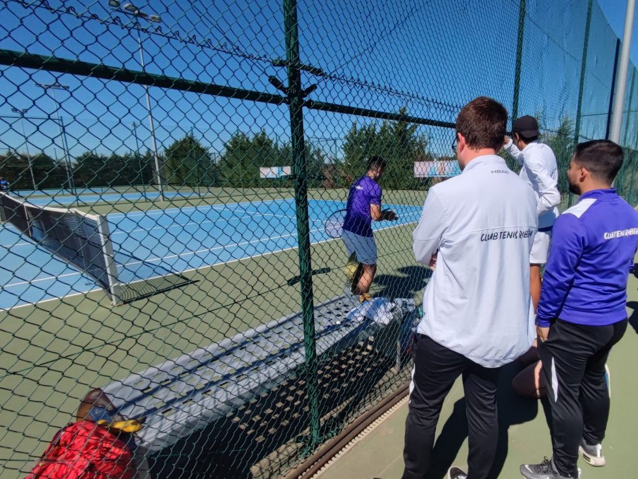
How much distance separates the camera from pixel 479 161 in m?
1.58

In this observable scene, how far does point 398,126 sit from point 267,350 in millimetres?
2208

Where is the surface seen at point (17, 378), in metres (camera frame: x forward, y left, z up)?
(3.60, 3.07, -1.42)

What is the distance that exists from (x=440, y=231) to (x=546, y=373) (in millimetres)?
1187

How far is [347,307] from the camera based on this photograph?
11.7ft

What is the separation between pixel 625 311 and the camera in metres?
2.01

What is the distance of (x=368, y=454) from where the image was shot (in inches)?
96.6

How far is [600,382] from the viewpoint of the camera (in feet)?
6.88

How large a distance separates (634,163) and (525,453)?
1488 cm

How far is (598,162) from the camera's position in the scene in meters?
1.96

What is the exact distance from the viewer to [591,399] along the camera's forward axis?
7.03 ft

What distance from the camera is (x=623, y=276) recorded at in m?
1.92

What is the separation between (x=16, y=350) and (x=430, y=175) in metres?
5.25

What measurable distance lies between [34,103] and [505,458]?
10.5 feet

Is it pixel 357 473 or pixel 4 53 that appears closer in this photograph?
pixel 4 53

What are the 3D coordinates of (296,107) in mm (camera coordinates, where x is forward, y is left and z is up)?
(2137, 135, 789)

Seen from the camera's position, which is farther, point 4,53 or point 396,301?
point 396,301

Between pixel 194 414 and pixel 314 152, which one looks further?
pixel 314 152

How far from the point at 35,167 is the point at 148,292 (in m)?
4.32

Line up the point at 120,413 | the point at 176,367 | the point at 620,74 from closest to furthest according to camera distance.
the point at 120,413
the point at 176,367
the point at 620,74

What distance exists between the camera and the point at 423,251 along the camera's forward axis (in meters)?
1.68

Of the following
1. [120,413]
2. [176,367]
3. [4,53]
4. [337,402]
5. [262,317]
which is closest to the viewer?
[4,53]

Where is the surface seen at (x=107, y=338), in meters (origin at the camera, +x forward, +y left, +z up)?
(4.43, 2.64, -1.24)
